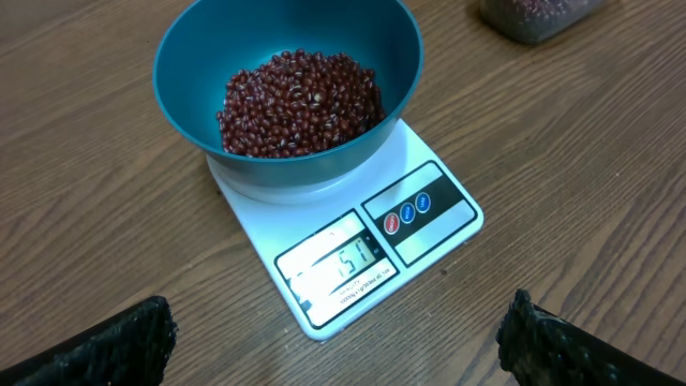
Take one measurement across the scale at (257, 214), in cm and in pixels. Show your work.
Physical span ~ 15.2 cm
Edges: (264, 264), (442, 161)
Apparent span = sqrt((442 - 264)**2 + (264 - 161)**2) = 206 px
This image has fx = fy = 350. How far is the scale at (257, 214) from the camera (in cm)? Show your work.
Depth = focal length * physical span / apparent span = 350 * 15.2 / 206 = 25.8 cm
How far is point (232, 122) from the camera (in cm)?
25.8
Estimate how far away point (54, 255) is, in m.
0.27
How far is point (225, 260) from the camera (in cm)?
26.1
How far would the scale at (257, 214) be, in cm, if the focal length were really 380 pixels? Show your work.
Depth = focal length * physical span / apparent span = 380 * 15.2 / 206 = 28.0 cm
